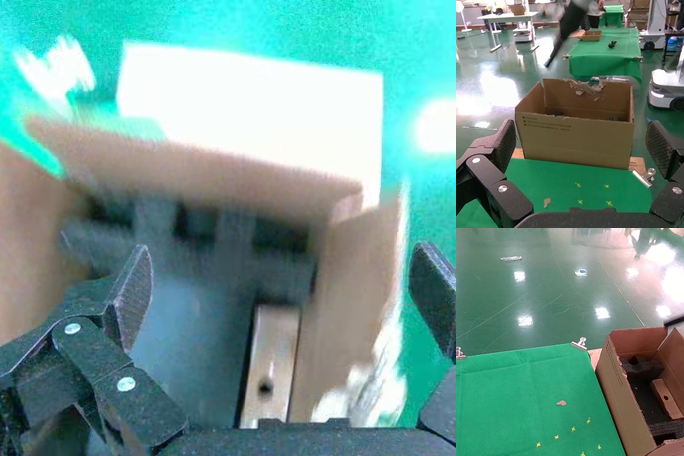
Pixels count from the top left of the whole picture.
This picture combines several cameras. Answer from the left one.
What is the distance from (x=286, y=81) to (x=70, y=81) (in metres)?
0.234

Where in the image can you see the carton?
[210,171]

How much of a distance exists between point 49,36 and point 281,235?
328mm

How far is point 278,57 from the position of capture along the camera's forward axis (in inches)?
18.13

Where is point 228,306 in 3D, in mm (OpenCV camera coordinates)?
(1, 84, 442)

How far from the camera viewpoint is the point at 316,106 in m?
0.457

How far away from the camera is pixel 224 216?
420mm

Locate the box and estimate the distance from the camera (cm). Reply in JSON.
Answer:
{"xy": [268, 360], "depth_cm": 43.8}

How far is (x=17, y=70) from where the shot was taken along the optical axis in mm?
456

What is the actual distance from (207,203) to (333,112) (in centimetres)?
17.8

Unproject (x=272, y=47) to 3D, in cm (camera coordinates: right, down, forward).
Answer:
(5.0, -20.1, 46.1)

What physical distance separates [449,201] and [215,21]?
0.333 meters

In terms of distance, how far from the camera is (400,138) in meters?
0.461

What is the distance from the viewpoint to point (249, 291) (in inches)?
16.97

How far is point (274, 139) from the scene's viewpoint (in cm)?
45.4

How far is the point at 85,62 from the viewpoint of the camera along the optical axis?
0.458 metres
